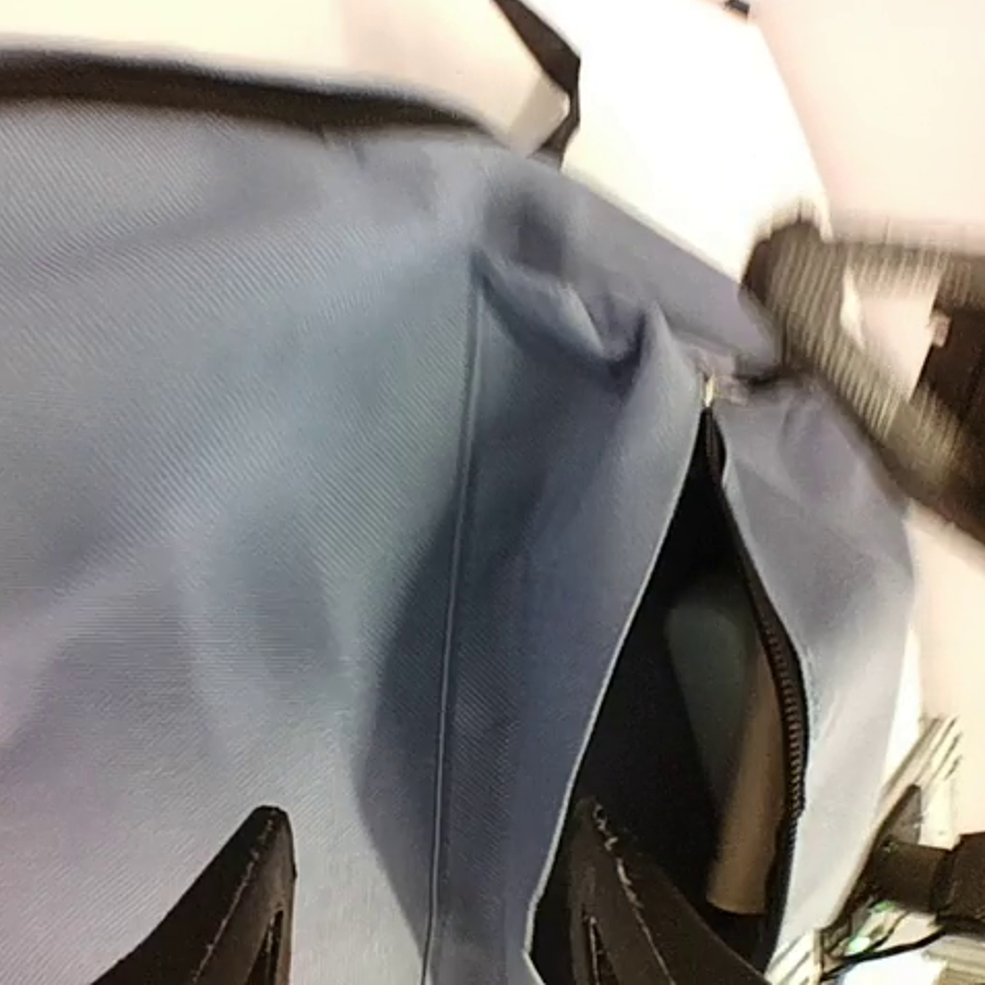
Query: In this picture, the black strap near (562, 65) is left of the gripper or right?
Result: Right
Query: After going 200 mm forward, am I still short of the black strap near (562, 65)? Yes or no?
Result: Yes
